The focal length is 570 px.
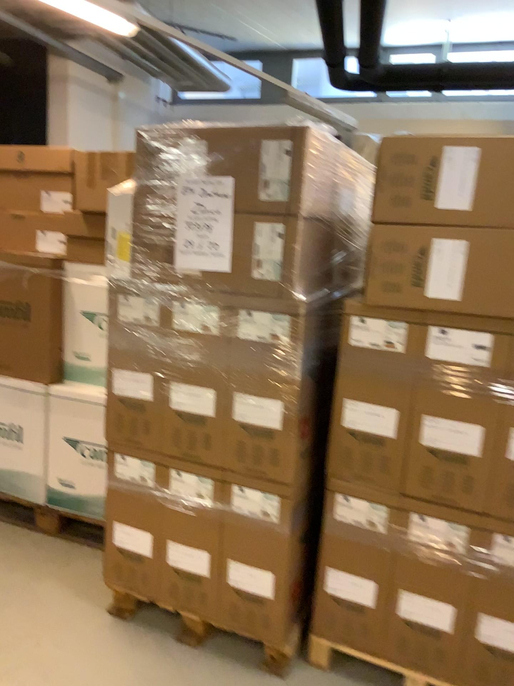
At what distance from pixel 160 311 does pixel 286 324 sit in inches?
18.1

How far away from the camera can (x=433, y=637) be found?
1.92m

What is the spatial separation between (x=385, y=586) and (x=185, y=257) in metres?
1.32

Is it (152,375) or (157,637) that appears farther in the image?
(157,637)

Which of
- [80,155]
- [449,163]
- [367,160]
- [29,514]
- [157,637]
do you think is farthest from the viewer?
[29,514]

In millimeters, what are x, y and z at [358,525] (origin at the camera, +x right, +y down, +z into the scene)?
(355, 655, 1967)

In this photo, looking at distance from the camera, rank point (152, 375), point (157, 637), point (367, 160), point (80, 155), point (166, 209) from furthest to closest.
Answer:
point (80, 155)
point (157, 637)
point (152, 375)
point (166, 209)
point (367, 160)

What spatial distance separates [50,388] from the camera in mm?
2752

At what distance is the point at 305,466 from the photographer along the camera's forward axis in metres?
2.16

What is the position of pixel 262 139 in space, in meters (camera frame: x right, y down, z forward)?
(0.02, -0.60, 1.75)

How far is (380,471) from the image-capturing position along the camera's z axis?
191 cm

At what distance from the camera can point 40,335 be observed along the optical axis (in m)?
2.78

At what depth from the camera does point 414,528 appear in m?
1.89

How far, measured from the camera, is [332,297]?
2053 millimetres

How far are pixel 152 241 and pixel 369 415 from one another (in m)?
0.94

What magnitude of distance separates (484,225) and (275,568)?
1.33 meters

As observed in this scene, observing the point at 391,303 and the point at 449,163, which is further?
the point at 391,303

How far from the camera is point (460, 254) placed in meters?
1.70

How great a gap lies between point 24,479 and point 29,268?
108 centimetres

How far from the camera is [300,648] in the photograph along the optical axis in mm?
2197

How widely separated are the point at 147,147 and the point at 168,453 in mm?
1071

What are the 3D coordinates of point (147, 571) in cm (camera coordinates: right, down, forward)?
(-43, 92, 223)

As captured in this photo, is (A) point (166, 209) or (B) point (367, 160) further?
(A) point (166, 209)
